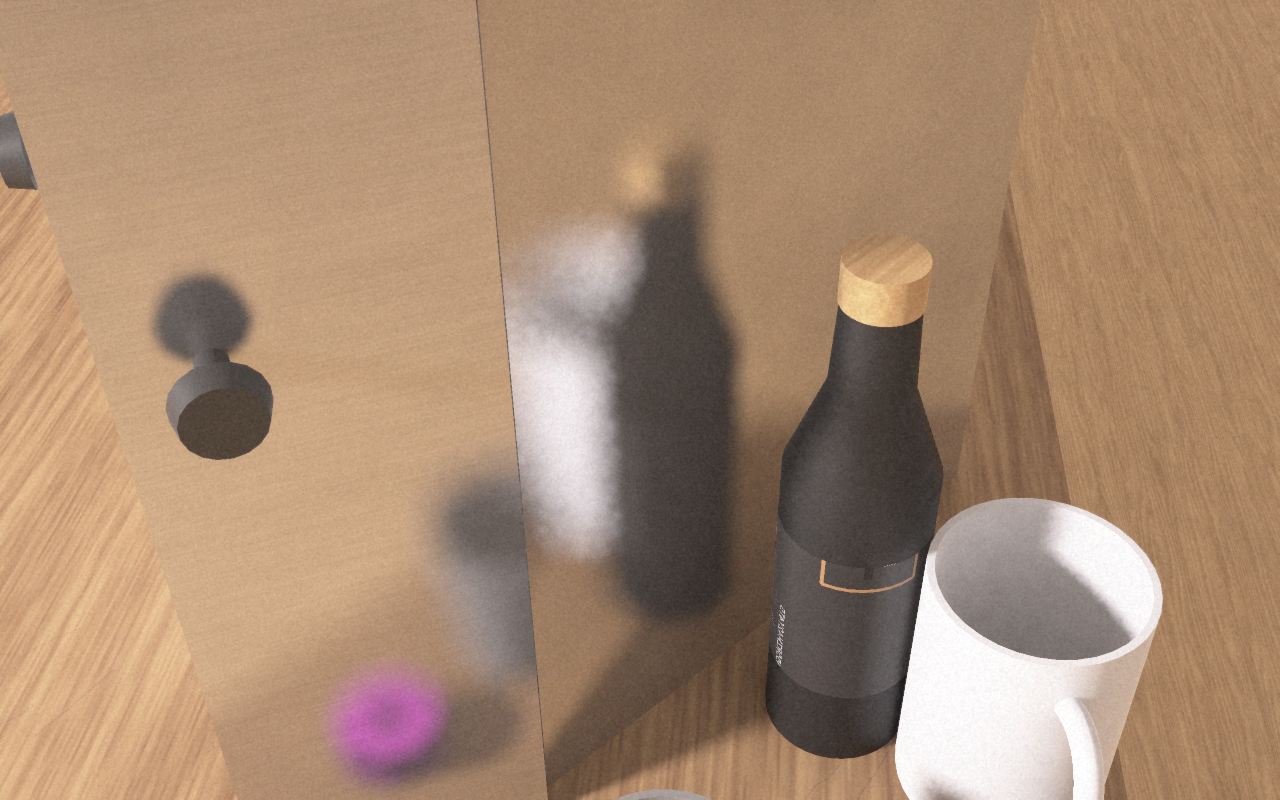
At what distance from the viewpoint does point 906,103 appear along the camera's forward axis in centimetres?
53.3

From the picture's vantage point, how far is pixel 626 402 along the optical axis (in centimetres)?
49.8

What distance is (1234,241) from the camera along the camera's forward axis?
200.0cm

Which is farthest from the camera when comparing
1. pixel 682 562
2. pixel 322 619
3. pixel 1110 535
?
pixel 682 562

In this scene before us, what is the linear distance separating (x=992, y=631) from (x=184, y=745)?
1.132ft

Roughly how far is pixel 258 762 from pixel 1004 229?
1.950 feet

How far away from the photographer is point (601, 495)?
51.4cm

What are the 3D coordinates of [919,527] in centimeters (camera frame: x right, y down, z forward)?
(10.2, 4.6, 51.9)

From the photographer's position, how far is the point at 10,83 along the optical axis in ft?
1.08

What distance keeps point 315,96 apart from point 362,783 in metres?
0.28

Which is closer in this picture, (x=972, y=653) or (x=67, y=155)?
(x=67, y=155)

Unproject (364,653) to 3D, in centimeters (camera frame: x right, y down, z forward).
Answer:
(-9.4, 8.6, 48.5)

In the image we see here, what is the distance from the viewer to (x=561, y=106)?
408mm

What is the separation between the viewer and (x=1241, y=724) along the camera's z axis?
4.469ft

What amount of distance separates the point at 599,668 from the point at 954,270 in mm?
231

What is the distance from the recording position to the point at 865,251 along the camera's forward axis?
47.5 centimetres

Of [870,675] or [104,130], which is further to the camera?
[870,675]

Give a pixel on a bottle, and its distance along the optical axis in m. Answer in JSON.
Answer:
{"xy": [856, 515], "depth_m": 0.507}
